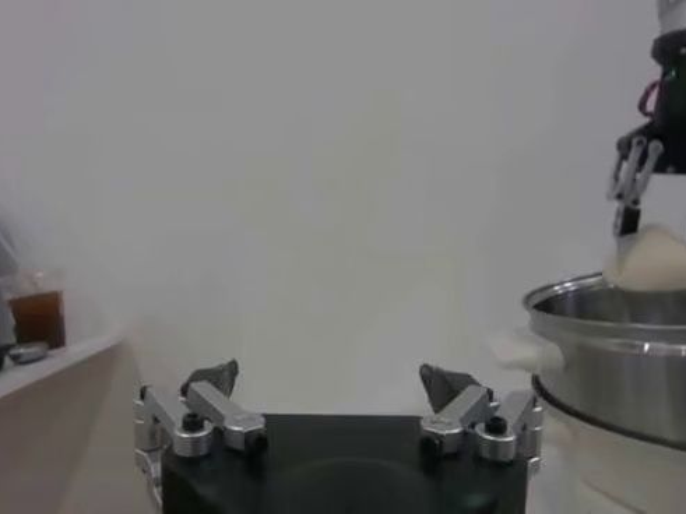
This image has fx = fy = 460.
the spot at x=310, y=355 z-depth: 77.9 centimetres
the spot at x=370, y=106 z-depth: 74.8 centimetres
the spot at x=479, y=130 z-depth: 73.6 centimetres
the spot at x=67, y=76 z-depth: 78.5 centimetres
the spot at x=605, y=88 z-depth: 71.8 centimetres
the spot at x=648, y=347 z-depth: 30.2 centimetres
